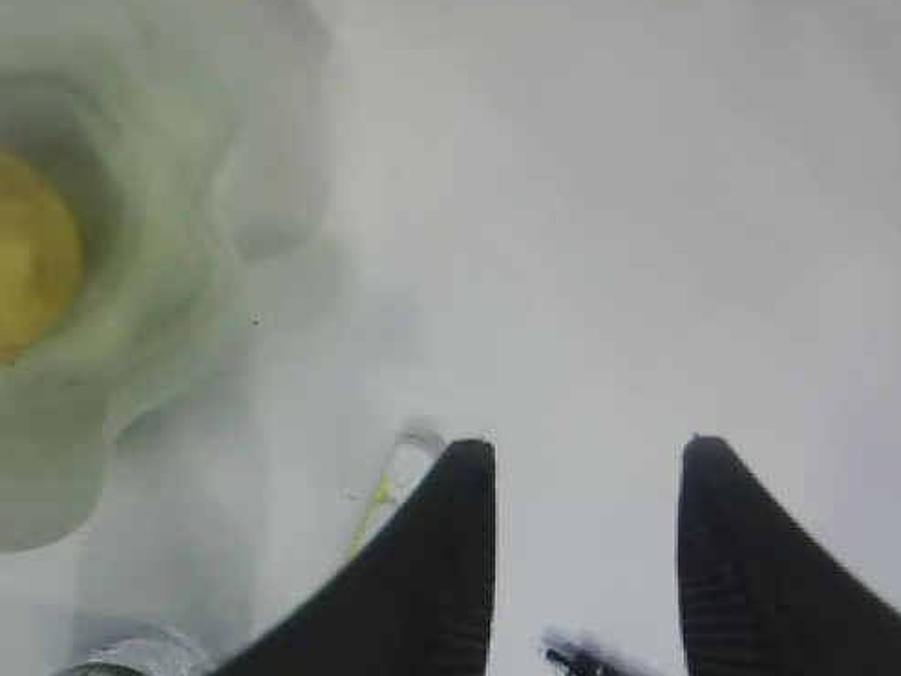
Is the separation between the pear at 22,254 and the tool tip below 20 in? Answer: Yep.
